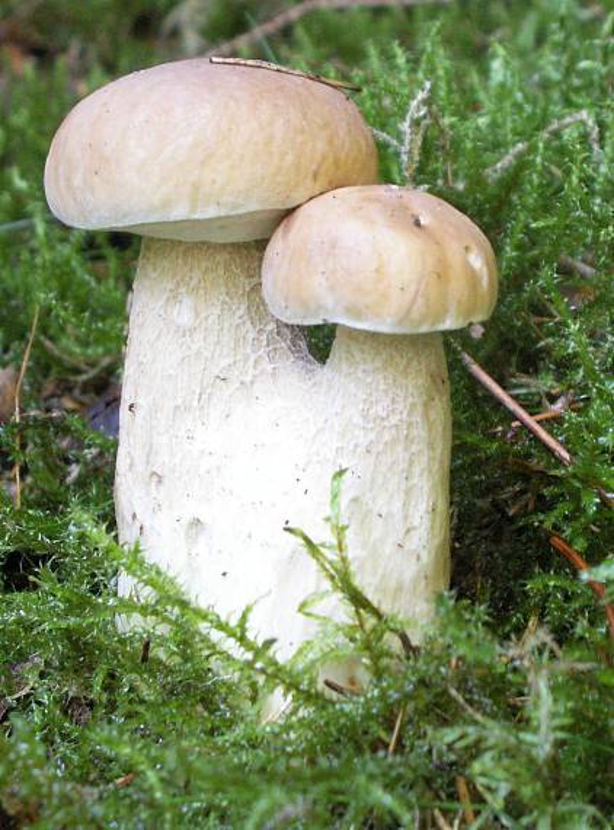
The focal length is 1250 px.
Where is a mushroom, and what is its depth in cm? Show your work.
Location: (207, 300)
Edges: (202, 60), (220, 610)
Size in pixels = sqrt((220 - 202)^2 + (610 - 60)^2) = 550 px
Physical size: about 11.9 cm
Distance = focal length * physical size / size in pixels = 1250 * 11.9 / 550 = 27.0 cm
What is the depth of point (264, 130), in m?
0.248
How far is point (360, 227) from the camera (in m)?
0.243
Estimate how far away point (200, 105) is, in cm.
24.8
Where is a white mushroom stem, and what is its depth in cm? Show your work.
Location: (277, 446)
Edges: (137, 275), (429, 616)
Size in pixels = sqrt((429 - 137)^2 + (616 - 275)^2) = 449 px
Physical size: about 9.7 cm
Distance = focal length * physical size / size in pixels = 1250 * 9.7 / 449 = 27.0 cm
